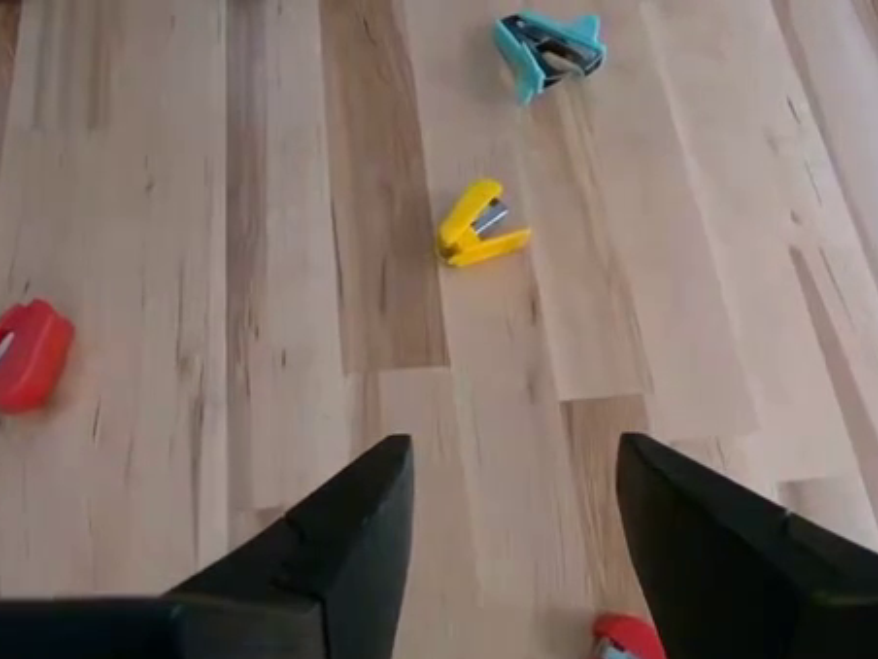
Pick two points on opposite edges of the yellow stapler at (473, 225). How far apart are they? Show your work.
True size ≈ 2.8 cm
Opposite edges: (459, 201), (493, 257)
Apparent size = √((493 - 459)² + (257 - 201)²) = 66 px
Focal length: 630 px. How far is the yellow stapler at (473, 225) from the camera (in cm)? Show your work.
Distance = focal length · true size / apparent size = 630 · 2.8 / 66 = 26.7 cm
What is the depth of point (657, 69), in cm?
34.2
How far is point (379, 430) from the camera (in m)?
0.248
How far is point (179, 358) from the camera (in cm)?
24.3
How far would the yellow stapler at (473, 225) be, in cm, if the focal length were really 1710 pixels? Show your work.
Distance = focal length · true size / apparent size = 1710 · 2.8 / 66 = 72.5 cm
